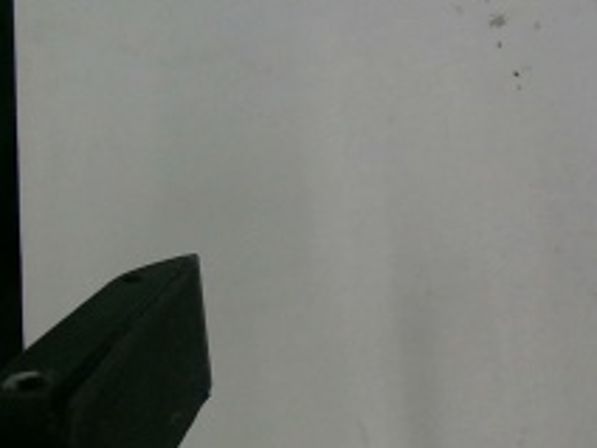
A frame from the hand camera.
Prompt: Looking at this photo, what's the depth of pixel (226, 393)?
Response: approximately 8.4 inches

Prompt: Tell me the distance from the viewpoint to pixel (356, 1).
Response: approximately 9.4 inches

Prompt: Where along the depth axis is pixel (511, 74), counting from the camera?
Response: approximately 8.7 inches

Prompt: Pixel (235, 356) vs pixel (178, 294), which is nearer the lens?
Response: pixel (178, 294)

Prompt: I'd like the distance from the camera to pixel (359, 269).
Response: approximately 8.5 inches

